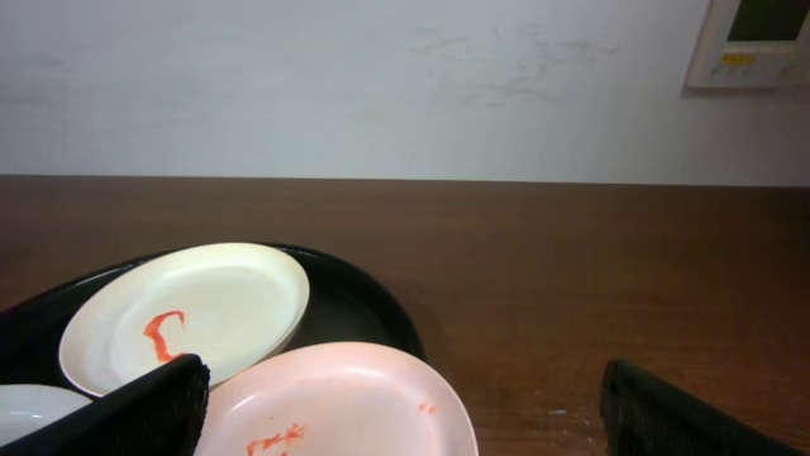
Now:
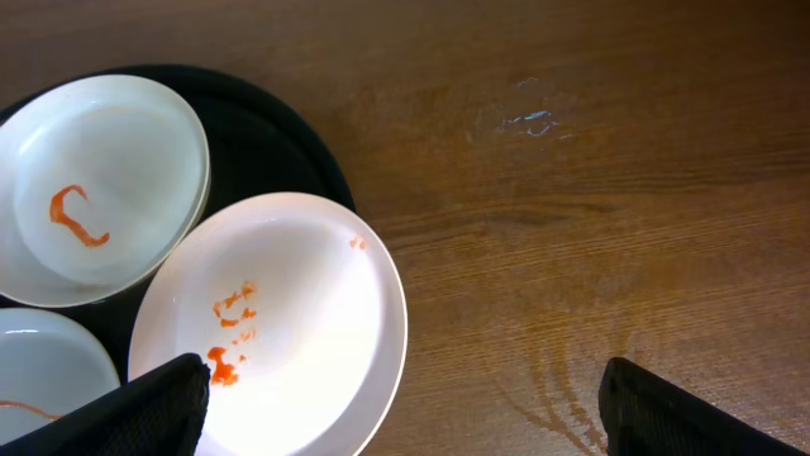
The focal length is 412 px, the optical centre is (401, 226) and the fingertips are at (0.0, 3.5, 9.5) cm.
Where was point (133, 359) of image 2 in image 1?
out of view
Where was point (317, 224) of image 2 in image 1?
[387, 382]
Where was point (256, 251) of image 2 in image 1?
[317, 397]
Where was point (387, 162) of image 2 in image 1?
[466, 354]
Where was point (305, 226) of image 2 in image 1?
[374, 382]
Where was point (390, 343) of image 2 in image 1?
out of view
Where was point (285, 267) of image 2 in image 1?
[341, 419]
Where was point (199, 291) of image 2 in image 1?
[240, 428]
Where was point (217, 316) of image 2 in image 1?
[248, 454]
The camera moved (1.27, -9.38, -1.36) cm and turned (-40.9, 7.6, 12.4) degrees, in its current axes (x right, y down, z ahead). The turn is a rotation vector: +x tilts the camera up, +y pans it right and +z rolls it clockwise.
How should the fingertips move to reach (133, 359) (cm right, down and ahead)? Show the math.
Match in image 1: out of view, so can't triangulate
Estimated depth ≈ 26.5 cm
Right of the camera ≈ -17.4 cm
Down from the camera ≈ 8.6 cm
Offset = (right, down, depth) − fingertips = (-17.4, 8.6, 26.5) − (0.0, 3.5, 9.5) = (-17.4, 5.1, 17.0) cm
Is that point where the fingertips would close? no
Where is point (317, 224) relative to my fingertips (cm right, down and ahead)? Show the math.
Match in image 1: (387, 382)
Lens distortion: small
Without the rotation = (387, 382) rotated by (40.9, -7.6, -12.4) degrees = (331, 83)
Shift in y = 83 − 224 = -141 px
Pixels from centre = 83 − 226 = -143 px
Depth = (focal length × move down − pixels from centre × move ahead) ÷ shift = (412 × (-9.38) − (-143) × (-1.36)) ÷ (-141) = (-3864.56 − 194.48) ÷ (-141) = -4059.04 ÷ (-141) = 28.8 cm
Right of the camera = (x − centre x) × depth ÷ focal length = (317 − 401) × 28.8 ÷ 412 = -5.9 cm
Down from the camera = (y − centre y) × depth ÷ focal length = (224 − 226) × 28.8 ÷ 412 = -0.1 cm
Offset = (right, down, depth) − fingertips = (-5.9, -0.1, 28.8) − (0.0, 3.5, 9.5) = (-5.9, -3.6, 19.3) cm
Is that point where the fingertips would close? no
